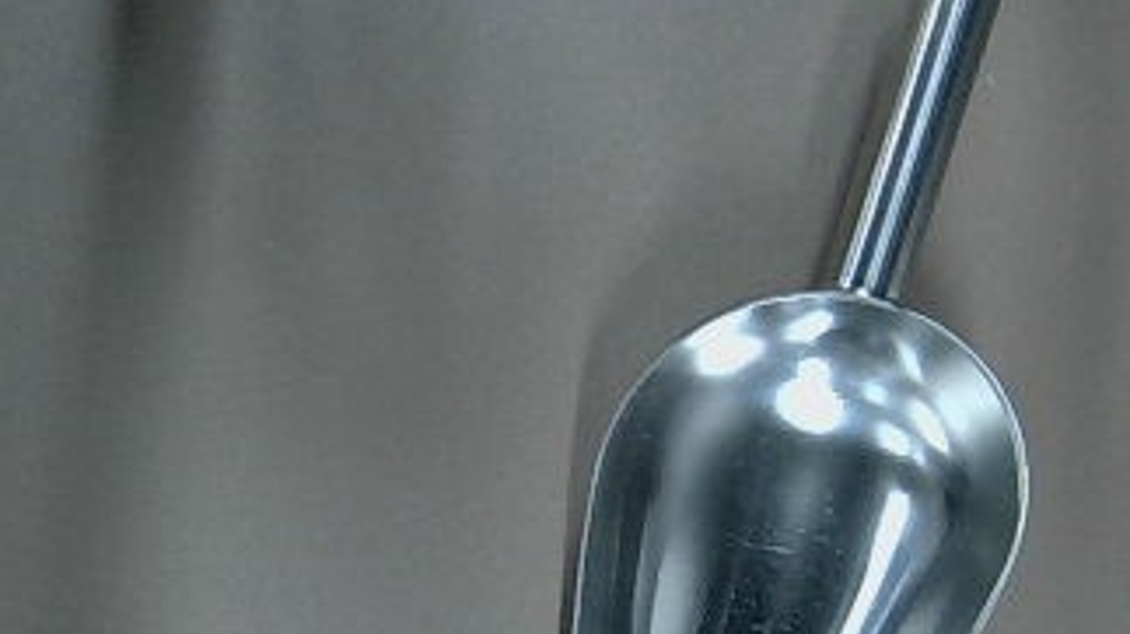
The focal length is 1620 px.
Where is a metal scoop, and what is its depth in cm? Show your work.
Pixel: (809, 471)
Edge pixels: (721, 315), (1023, 478)
Size in pixels = √((1023 - 721)² + (478 - 315)²) = 343 px
Actual size ≈ 7.7 cm
Distance from the camera = focal length · actual size / size in pixels = 1620 · 7.7 / 343 = 36.4 cm
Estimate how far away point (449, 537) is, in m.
0.403
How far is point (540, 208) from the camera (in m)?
0.400
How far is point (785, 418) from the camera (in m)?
0.363
